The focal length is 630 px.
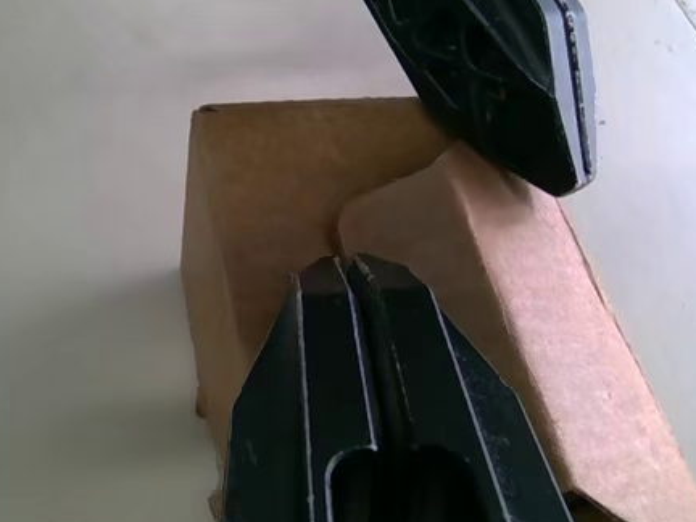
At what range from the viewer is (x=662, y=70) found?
0.806ft

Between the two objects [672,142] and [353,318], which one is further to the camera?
[672,142]

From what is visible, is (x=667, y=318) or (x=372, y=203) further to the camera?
(x=667, y=318)

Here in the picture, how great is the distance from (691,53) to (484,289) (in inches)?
8.20

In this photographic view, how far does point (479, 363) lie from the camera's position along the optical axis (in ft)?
0.241

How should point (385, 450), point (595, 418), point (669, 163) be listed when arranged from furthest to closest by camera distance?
1. point (669, 163)
2. point (595, 418)
3. point (385, 450)

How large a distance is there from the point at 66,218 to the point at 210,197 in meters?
0.063

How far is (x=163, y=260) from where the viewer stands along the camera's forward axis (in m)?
0.156

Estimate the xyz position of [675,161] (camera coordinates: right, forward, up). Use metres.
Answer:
(0.112, 0.225, 0.034)

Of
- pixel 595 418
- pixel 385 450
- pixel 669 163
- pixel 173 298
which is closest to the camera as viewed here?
pixel 385 450

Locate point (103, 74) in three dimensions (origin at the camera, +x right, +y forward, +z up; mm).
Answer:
(-70, 174, 53)

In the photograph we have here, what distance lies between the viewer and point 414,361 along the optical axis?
71 mm

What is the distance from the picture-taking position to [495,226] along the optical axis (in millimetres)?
108

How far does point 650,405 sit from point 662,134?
6.13 inches

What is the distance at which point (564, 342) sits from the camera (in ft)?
0.333

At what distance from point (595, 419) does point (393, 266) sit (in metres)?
0.037

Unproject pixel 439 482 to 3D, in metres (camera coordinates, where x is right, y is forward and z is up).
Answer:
(0.009, 0.062, -0.021)

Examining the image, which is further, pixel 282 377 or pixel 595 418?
pixel 595 418

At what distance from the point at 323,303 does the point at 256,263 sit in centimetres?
2.8

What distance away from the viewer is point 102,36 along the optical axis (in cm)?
17.9

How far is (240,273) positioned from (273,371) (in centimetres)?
3.9

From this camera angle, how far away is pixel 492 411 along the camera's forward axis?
67 millimetres

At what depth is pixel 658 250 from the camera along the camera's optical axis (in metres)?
0.205
